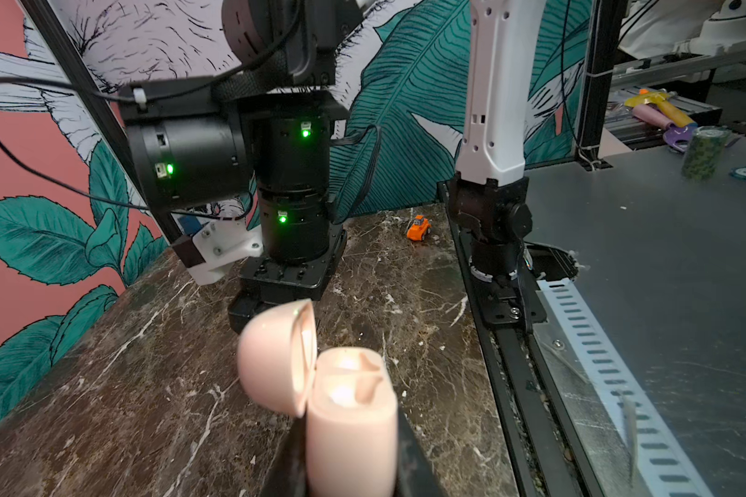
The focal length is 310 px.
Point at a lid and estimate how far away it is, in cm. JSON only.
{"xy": [280, 359], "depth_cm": 7.1}
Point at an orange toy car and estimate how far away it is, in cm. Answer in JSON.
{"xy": [418, 228], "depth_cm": 56.0}
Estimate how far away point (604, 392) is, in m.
0.300
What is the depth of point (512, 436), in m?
0.292
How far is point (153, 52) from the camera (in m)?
0.648
